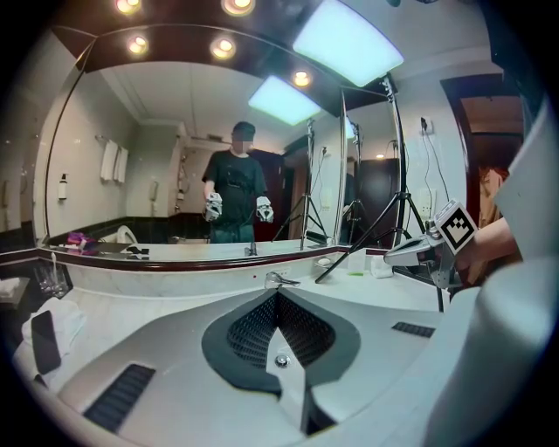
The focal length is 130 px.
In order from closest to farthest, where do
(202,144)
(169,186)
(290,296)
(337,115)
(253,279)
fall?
(290,296) → (253,279) → (337,115) → (169,186) → (202,144)

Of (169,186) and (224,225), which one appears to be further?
(169,186)

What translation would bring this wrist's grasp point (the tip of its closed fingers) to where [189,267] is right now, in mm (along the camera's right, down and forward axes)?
(-270, 85, 237)

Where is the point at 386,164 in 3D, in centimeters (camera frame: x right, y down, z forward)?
(76.2, -40.1, 71.4)

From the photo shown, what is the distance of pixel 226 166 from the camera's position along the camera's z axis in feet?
3.078

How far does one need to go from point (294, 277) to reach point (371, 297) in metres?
0.328

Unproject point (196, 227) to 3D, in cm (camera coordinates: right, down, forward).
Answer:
(-129.1, 8.5, 195.4)

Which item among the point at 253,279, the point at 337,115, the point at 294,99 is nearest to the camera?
the point at 253,279

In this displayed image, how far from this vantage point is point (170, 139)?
1204 millimetres

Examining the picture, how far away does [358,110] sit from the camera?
0.779 meters

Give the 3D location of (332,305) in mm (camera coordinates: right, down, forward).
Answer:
(36, 54, 74)

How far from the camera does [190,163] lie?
5.607 ft

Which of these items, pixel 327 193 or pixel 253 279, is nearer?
pixel 253 279

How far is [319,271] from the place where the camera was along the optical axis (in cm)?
60.4

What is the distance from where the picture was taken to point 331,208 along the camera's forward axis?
3.397 ft

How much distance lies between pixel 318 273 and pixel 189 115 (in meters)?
2.081

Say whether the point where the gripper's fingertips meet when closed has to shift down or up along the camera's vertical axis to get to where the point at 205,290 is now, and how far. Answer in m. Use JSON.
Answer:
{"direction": "down", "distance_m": 0.174}

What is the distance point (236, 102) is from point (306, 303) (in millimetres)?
1765

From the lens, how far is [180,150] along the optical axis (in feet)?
4.781

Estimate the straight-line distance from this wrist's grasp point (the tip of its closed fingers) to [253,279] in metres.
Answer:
0.398

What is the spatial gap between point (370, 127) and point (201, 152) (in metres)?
2.169

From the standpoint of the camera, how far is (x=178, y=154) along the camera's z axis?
4.753ft

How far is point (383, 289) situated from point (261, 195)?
1.023 m

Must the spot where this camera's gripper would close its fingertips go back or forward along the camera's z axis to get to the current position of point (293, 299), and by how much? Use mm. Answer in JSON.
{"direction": "back", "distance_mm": 25}

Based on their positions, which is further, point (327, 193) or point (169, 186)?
point (169, 186)

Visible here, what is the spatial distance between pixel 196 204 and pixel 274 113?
1.735 metres

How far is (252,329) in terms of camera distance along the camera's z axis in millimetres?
71
